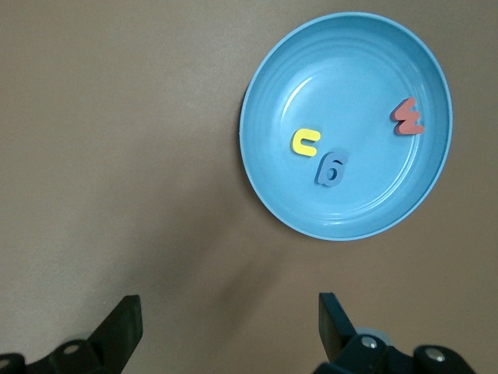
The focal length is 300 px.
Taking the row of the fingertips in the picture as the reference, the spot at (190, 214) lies above it.
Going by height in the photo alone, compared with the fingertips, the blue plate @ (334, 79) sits higher.
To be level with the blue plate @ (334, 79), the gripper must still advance 13cm.
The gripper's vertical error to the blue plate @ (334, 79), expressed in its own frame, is 15cm up.
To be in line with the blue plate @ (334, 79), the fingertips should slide 9cm right.
